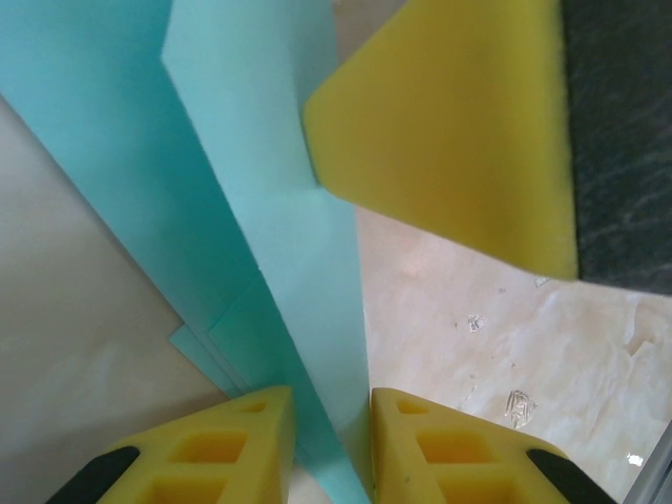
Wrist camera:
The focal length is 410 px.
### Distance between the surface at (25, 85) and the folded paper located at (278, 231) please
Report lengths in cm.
4.6cm.

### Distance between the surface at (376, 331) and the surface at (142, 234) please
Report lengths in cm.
6.2cm.

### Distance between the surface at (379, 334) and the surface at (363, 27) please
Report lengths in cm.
7.7cm.

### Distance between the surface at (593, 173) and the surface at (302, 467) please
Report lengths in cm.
9.2cm.

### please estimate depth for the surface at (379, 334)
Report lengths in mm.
109mm.

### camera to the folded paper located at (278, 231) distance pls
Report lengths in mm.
64mm.

